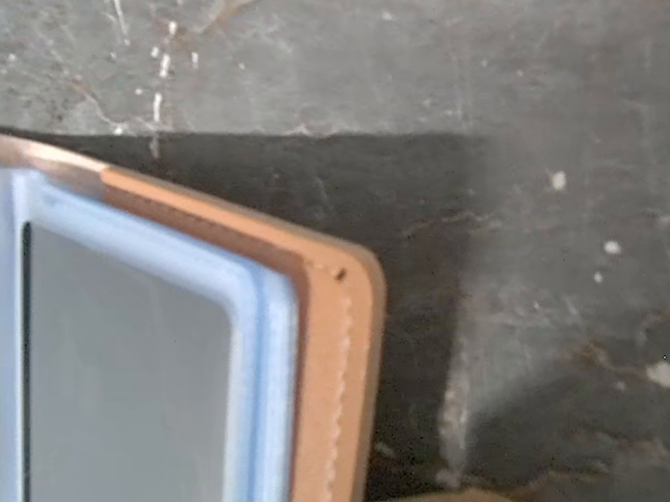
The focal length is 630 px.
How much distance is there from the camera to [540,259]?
92 millimetres

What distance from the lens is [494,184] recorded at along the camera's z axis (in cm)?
9.3

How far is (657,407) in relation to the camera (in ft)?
0.293

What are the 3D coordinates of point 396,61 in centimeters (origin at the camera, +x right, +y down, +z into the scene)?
(1.0, -2.8, 9.5)

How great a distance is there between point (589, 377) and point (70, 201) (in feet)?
0.295

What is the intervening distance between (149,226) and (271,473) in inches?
1.59

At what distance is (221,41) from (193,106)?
0.012 m

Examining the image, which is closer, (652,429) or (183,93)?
(652,429)

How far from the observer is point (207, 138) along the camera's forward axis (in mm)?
113

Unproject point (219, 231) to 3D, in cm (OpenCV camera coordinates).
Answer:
(-1.7, -0.3, 10.2)

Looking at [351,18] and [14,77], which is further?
[14,77]

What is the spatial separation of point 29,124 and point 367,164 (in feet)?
0.226

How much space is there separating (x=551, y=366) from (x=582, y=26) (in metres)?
0.049

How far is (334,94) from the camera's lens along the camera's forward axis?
0.331 feet

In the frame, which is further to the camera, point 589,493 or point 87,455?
point 87,455

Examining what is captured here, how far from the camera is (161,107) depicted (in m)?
0.116

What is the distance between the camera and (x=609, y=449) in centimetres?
9.4

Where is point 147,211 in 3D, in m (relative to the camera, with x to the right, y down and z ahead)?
(-0.030, -0.007, 0.111)

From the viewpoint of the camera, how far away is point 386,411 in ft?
0.361

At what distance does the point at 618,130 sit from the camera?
0.271ft

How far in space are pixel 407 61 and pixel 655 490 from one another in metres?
0.073
